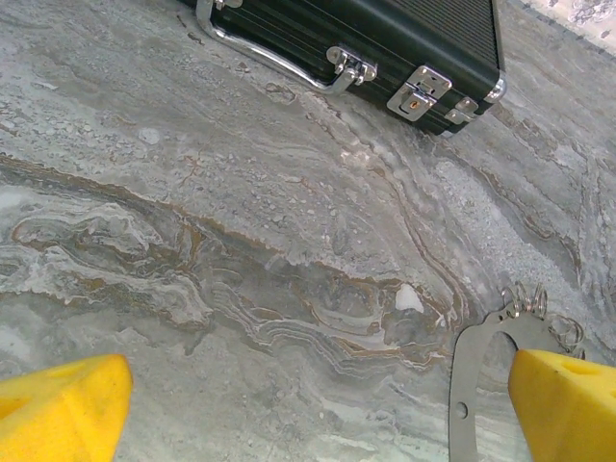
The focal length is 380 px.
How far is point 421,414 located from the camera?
0.696 feet

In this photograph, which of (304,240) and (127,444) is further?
(304,240)

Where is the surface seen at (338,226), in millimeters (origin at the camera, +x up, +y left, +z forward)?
(3, -16, 236)

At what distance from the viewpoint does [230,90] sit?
0.782 feet

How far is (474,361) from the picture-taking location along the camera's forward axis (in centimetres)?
24.3

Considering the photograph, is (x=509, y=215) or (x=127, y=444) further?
(x=509, y=215)

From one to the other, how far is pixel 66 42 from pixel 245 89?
0.100m

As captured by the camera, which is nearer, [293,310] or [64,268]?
[64,268]

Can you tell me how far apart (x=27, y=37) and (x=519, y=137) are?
39.2 cm

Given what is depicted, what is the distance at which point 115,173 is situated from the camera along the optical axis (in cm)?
18.9

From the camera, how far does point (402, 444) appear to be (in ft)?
0.661

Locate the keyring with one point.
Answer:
(472,385)

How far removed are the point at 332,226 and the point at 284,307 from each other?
6.1 centimetres

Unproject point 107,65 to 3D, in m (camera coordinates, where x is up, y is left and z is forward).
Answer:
(0.092, 0.115, 0.209)

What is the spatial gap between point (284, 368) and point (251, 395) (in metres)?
0.020

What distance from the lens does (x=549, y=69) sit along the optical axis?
1.499ft

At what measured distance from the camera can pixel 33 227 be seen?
0.165m

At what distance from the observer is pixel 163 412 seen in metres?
0.161
